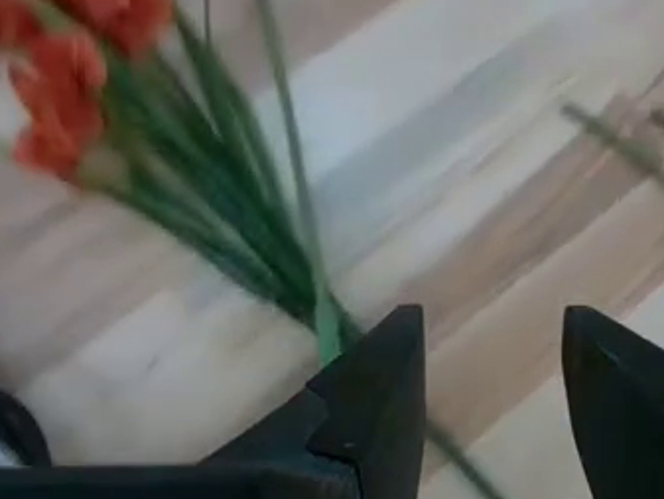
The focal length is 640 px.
**How far back from the lens is the surface at column 635, row 133?**
About 282 mm

**How far back from the lens is the surface at column 371, row 308?**
About 279 mm

**Estimate the true distance between the surface at column 34, row 239 and the surface at column 613, row 101.**
About 258 mm

**please estimate depth for the surface at column 101, row 10**
About 251 mm

**Guess how far the surface at column 613, row 101 is from the lens.**
About 282 mm

**If you measured straight from the surface at column 101, row 10 to the surface at column 601, row 221 with a ruler, what would you get?**
About 225 mm

**Depth estimate for the surface at column 601, row 221, please.**
About 281 mm

